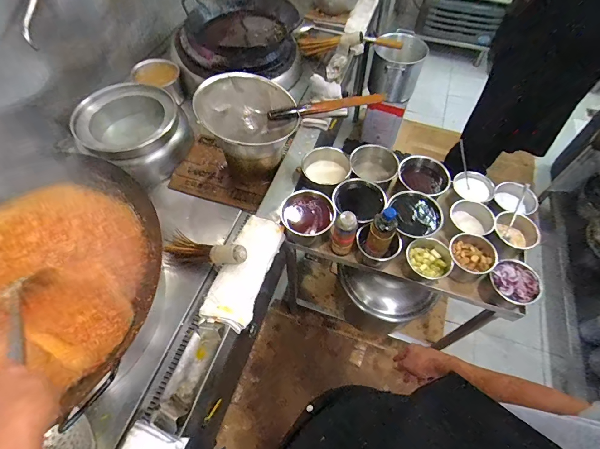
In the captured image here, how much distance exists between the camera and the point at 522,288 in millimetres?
815

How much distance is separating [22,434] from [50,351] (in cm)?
34.8

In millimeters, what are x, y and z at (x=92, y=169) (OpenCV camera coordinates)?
(-489, -129, 764)

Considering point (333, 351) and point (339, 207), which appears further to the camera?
point (333, 351)

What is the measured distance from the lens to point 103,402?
2.597 ft

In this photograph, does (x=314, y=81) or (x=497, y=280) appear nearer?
(x=497, y=280)

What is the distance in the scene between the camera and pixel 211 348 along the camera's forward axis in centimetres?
76.5

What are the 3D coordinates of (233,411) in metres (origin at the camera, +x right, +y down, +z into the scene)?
(-0.294, 0.830, 1.434)

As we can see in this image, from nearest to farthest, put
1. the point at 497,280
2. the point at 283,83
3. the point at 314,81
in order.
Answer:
1. the point at 497,280
2. the point at 314,81
3. the point at 283,83

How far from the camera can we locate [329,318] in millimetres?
1573

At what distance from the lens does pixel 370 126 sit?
7.340ft

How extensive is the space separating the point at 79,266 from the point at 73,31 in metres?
0.95

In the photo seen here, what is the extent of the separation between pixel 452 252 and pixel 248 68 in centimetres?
108.2

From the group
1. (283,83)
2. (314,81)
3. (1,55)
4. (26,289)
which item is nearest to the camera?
(26,289)

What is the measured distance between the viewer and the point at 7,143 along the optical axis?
694 mm

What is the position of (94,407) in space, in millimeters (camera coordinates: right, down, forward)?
(-491, 438, 777)

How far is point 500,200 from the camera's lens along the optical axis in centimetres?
106.1

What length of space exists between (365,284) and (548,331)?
0.95m

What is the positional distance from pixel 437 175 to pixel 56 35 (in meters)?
1.34

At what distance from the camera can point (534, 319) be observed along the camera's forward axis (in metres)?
1.50

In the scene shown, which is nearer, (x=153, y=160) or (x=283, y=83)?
(x=153, y=160)

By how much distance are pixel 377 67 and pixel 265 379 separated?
1.82 meters

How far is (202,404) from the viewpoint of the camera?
4.592 ft
